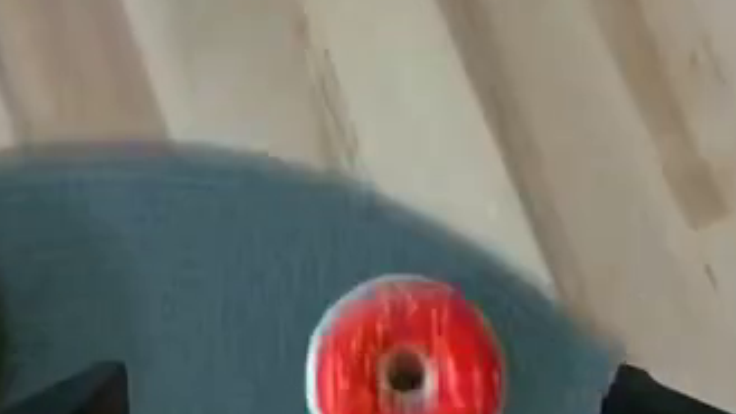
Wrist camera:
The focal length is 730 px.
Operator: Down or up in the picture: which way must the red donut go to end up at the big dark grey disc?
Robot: Up.
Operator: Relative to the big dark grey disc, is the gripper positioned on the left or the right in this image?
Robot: Right.
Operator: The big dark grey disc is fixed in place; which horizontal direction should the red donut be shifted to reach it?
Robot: Left.
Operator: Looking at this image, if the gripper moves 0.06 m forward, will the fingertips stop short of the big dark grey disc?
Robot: Yep.
